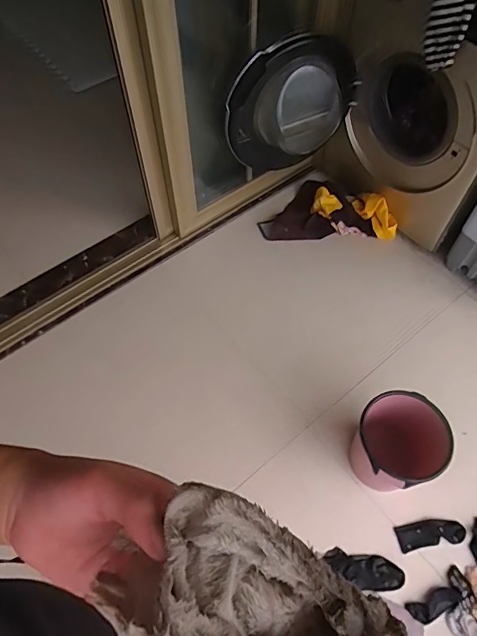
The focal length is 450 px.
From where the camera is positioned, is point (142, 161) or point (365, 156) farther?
point (365, 156)

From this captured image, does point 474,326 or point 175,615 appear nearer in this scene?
point 175,615

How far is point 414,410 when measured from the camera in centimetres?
109.1

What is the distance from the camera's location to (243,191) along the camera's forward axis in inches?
67.97

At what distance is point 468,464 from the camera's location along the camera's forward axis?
50.60 inches

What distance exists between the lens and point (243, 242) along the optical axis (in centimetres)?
170.3

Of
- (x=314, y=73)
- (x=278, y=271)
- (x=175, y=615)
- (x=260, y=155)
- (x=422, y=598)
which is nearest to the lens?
(x=175, y=615)

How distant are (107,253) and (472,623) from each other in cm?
154.2

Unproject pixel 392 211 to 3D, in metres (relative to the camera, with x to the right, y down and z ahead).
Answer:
(0.549, -0.381, 1.606)

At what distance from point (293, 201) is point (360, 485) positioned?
3.528ft

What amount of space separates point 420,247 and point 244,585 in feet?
5.372

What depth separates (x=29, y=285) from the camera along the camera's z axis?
159.8cm

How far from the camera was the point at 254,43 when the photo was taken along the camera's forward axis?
4.395 ft

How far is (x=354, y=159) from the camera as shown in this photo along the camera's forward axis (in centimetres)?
171.9

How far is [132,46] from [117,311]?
0.819m

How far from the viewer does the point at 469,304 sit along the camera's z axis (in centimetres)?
155.6

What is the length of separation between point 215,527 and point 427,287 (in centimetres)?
153.8

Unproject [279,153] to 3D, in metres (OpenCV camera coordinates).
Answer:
(0.139, -0.553, 1.508)

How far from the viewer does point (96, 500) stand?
0.781 feet

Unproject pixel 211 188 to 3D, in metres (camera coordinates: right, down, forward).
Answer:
(-0.102, -0.495, 1.725)

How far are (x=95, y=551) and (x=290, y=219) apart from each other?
1569 mm

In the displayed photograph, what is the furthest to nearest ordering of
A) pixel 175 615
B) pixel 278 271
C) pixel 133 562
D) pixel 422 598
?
pixel 278 271, pixel 422 598, pixel 133 562, pixel 175 615
